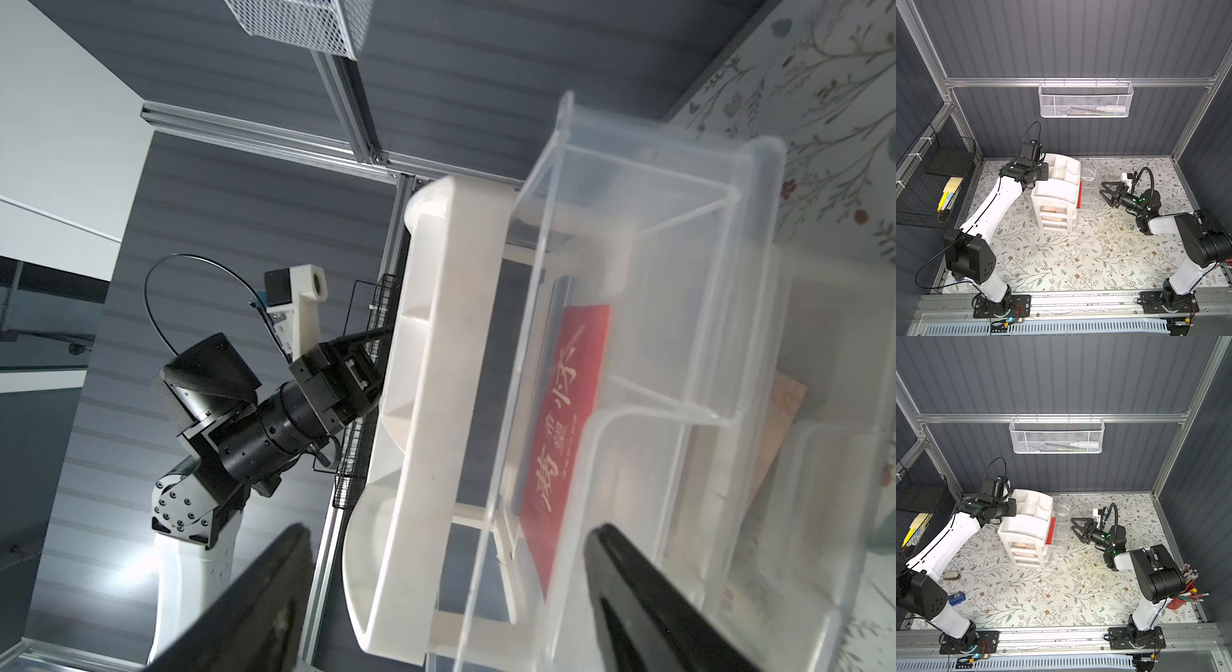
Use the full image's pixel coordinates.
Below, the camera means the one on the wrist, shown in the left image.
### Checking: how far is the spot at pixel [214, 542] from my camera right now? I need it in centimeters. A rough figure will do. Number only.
35

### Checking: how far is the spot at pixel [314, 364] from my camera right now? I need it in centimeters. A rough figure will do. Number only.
31

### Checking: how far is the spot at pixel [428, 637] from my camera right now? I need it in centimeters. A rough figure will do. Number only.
19

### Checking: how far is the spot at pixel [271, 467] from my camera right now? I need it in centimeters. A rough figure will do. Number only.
34

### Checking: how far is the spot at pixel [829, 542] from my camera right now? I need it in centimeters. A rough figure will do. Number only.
19

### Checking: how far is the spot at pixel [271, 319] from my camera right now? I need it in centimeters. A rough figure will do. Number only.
35

